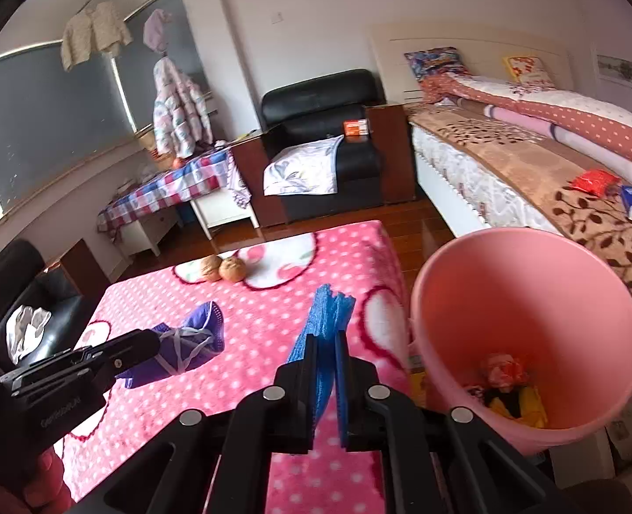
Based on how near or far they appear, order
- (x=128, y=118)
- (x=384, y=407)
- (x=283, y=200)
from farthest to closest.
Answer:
(x=128, y=118) → (x=283, y=200) → (x=384, y=407)

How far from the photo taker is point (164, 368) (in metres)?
0.155

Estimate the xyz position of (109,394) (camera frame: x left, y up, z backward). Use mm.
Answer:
(261, -167, -231)

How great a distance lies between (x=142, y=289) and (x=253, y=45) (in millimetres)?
2026

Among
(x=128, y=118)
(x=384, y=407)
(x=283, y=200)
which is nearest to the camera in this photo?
(x=384, y=407)

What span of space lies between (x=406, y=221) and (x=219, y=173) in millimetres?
1067

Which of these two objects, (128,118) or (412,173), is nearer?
(412,173)

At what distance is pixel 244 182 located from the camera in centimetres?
144.8

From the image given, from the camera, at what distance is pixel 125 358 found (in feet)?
0.402

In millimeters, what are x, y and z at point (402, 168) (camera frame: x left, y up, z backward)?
(-447, 465, -1316)

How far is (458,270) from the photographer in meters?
0.246

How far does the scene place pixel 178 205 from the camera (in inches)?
83.78

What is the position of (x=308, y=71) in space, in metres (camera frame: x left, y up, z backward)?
(0.067, 1.372, -1.661)

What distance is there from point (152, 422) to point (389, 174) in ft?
4.614

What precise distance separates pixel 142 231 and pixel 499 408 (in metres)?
2.187

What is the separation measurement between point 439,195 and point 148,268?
1.952 meters

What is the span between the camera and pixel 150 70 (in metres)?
1.673

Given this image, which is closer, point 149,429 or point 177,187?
point 149,429

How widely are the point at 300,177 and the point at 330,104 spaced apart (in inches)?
27.36

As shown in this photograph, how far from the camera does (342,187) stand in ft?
4.618

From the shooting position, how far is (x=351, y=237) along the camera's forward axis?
1.139 ft

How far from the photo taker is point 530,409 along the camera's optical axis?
232 mm

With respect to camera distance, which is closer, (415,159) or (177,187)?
(415,159)
